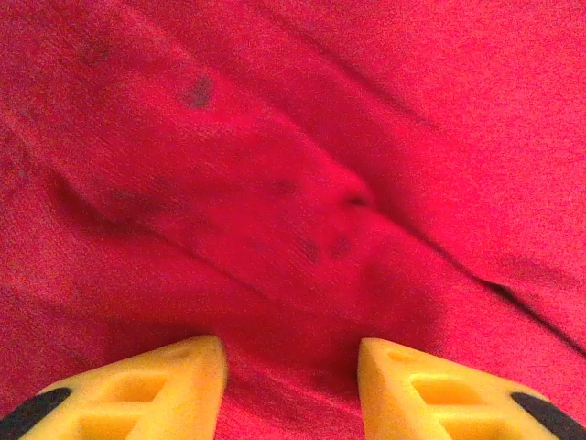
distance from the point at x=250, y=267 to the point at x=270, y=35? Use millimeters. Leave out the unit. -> 55
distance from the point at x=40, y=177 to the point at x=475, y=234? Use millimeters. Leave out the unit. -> 107
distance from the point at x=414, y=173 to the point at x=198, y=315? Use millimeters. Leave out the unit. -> 64
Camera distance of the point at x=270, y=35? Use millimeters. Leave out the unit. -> 84
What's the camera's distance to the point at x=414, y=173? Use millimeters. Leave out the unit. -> 90
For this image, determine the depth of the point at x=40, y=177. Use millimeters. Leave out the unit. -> 80
